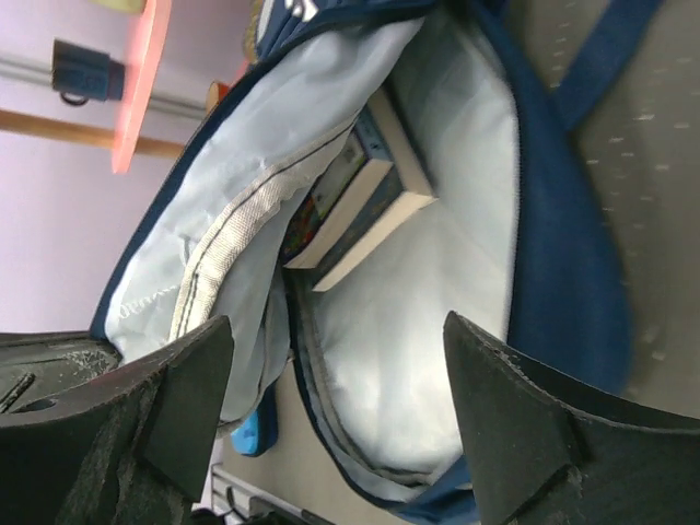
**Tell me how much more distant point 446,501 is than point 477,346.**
approximately 5.0 inches

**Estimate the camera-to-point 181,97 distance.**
approximately 36.2 inches

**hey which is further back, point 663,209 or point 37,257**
point 37,257

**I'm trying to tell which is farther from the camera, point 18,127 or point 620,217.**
point 18,127

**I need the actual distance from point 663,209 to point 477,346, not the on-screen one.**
approximately 6.7 inches

